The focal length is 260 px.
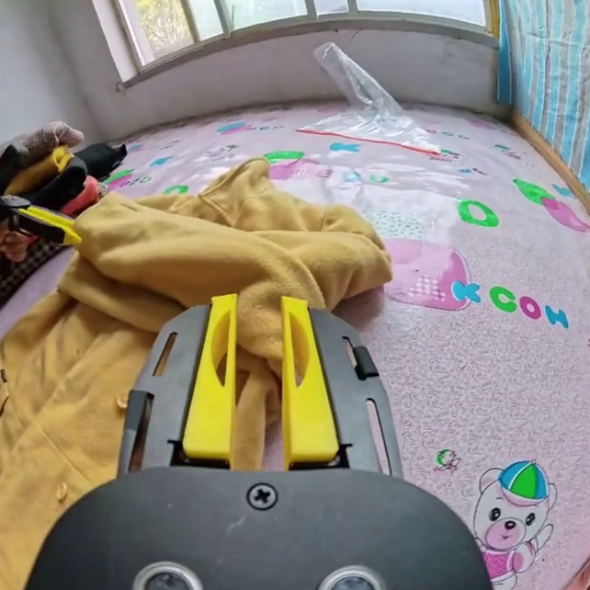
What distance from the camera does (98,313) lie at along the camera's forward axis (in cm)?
37.9

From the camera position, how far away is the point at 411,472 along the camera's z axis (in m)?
0.233

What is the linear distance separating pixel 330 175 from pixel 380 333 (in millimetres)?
523

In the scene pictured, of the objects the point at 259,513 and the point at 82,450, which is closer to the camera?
the point at 259,513

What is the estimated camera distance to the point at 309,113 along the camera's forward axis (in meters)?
1.278

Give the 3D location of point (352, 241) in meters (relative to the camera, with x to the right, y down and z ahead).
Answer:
(0.079, -0.072, 0.343)

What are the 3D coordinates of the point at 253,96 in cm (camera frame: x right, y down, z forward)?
(-27.6, -155.5, 164.5)

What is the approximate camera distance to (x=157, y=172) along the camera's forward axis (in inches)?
36.92

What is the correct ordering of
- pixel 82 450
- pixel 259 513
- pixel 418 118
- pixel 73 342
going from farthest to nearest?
pixel 418 118 > pixel 73 342 > pixel 82 450 > pixel 259 513

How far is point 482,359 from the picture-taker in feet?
1.009

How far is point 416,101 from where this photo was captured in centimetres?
138.4

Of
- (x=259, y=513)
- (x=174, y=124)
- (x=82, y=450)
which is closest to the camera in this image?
(x=259, y=513)

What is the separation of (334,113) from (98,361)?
152.4 cm

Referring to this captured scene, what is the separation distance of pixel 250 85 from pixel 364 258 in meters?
2.038

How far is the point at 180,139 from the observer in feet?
4.334

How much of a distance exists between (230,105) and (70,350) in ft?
7.183

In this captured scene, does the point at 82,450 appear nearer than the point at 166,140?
Yes

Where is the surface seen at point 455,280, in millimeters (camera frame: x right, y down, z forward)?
(278, -24, 402)

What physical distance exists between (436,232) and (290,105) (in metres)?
1.640

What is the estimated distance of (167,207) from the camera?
573 millimetres

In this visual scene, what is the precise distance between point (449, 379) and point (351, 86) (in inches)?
57.76

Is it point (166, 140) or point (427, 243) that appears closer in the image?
point (427, 243)

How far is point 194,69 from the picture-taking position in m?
1.524
